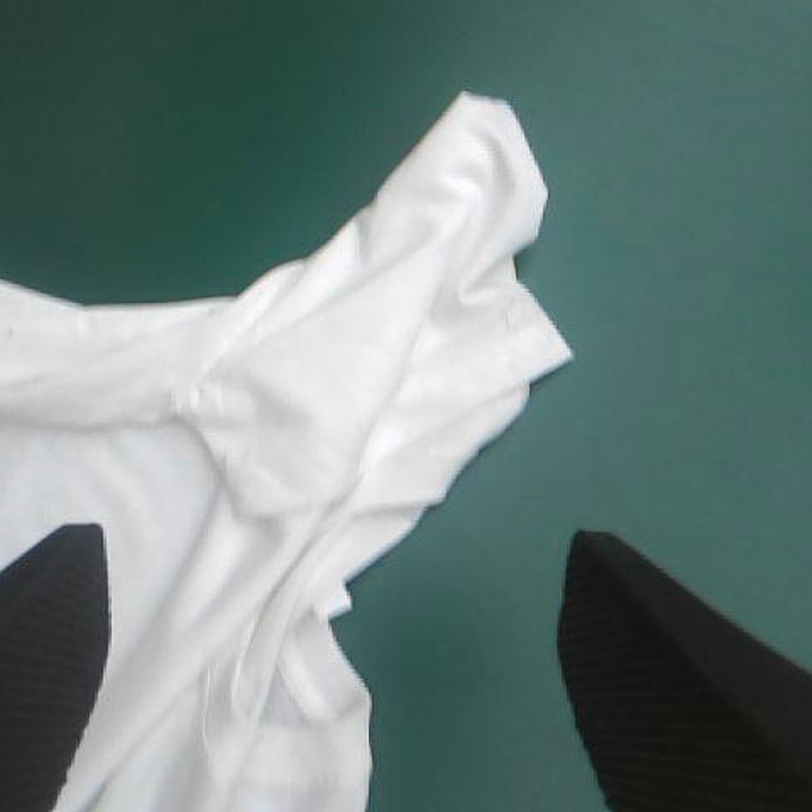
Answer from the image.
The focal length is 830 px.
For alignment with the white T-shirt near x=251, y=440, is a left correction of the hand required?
Yes.
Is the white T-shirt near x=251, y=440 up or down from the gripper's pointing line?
Down.
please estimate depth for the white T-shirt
0.378 m.
